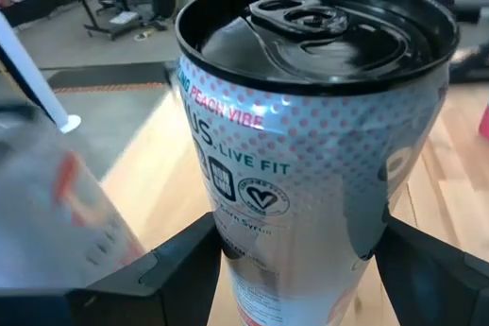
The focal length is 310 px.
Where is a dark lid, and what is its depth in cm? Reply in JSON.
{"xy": [344, 47], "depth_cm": 6.6}
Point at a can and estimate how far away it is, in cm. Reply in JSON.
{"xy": [50, 237], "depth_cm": 12.1}
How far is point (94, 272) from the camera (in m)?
0.137
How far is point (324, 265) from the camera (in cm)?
8.3
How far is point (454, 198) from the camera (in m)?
0.429
